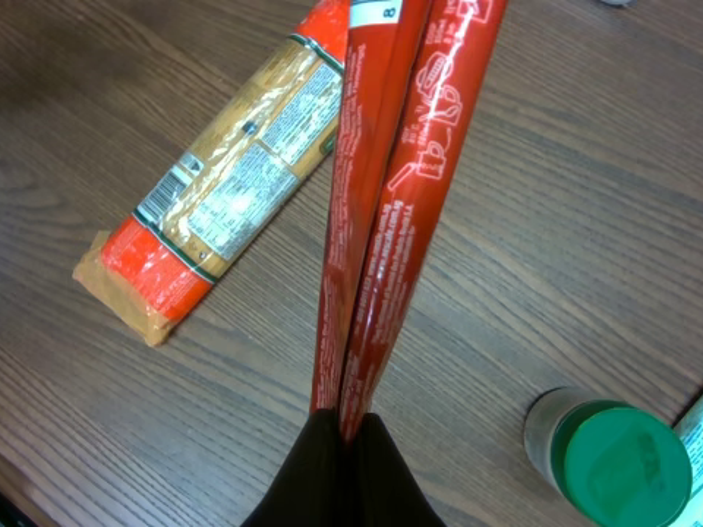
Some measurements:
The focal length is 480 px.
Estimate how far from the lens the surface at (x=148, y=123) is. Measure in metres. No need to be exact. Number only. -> 0.39
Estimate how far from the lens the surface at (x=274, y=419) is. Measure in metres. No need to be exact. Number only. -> 0.35
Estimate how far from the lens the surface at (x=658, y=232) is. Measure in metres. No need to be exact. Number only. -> 0.35
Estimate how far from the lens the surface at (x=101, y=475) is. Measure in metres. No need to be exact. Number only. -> 0.36
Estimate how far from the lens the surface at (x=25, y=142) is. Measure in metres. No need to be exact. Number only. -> 0.40
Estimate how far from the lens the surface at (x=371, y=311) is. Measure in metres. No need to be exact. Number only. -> 0.07
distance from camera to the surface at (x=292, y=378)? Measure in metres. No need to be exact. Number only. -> 0.35
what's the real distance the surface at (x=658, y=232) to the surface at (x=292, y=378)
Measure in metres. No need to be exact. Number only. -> 0.29
